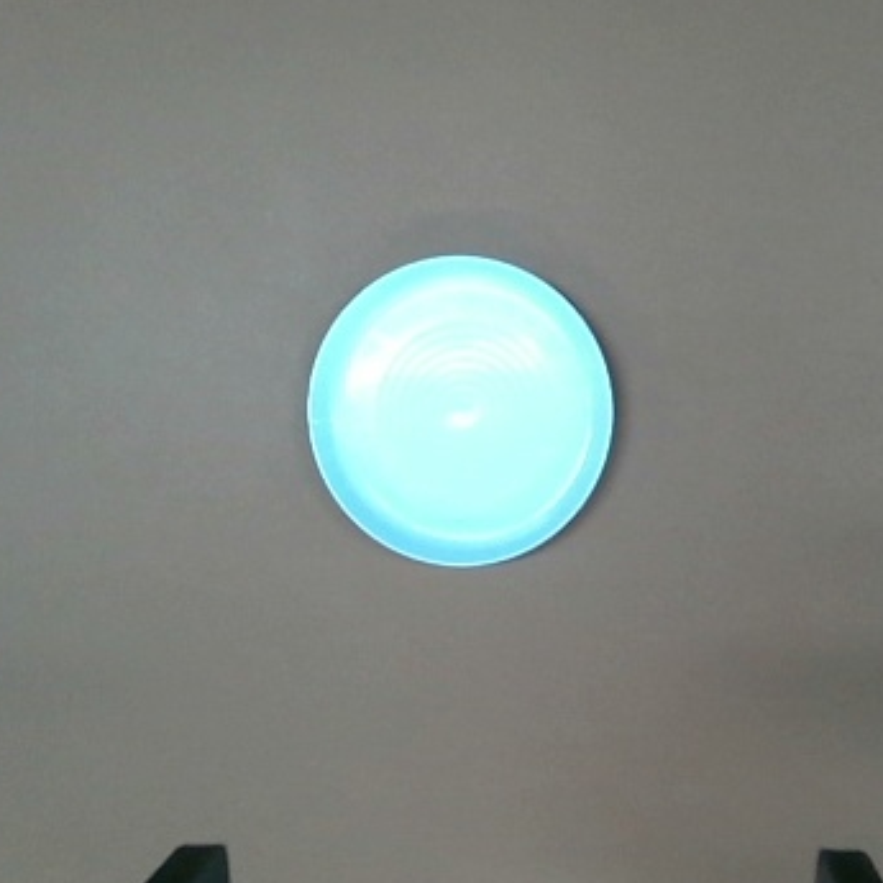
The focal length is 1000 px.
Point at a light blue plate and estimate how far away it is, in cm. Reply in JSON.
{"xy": [459, 385], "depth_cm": 60.7}
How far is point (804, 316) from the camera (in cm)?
59.4
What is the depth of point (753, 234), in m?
0.59
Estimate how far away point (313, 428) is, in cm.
60.6
